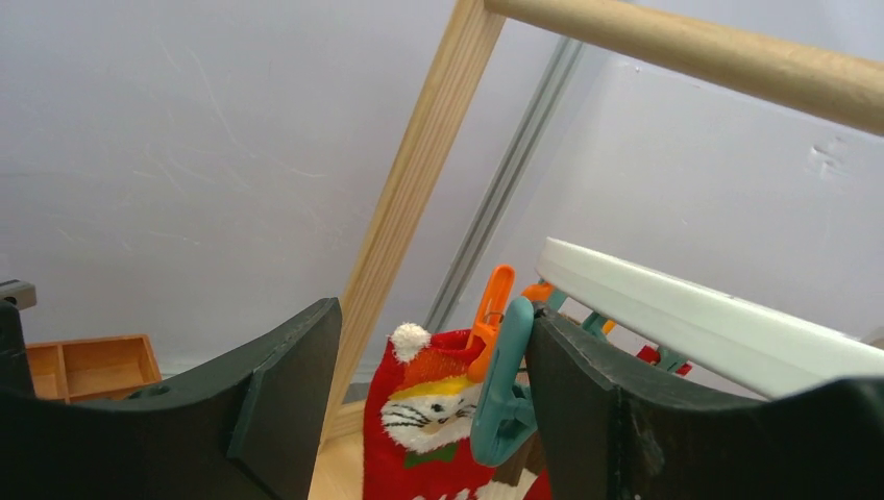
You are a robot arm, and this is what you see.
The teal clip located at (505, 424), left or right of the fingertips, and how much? Right 2.6 centimetres.
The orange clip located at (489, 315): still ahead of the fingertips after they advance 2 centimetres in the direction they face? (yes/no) Yes.
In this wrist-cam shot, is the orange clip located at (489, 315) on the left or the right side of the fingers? Right.
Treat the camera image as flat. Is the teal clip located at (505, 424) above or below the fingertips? Below.
